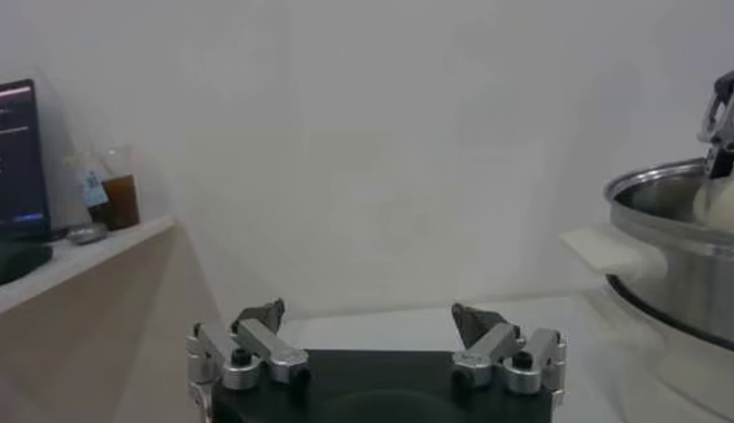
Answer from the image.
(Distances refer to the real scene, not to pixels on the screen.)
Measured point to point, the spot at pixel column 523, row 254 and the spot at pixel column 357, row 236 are 25.8 cm apart.
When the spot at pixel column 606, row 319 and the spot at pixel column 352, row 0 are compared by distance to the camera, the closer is the spot at pixel column 606, row 319.
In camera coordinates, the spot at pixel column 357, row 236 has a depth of 68.7 cm.
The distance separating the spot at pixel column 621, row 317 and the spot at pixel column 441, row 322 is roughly 32.1 cm.
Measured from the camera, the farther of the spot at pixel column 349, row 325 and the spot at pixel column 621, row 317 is the spot at pixel column 349, row 325.
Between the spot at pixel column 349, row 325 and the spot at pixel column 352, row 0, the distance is 48.6 cm.
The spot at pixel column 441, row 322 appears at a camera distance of 63.4 cm.
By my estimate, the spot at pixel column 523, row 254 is 66.1 cm from the camera.
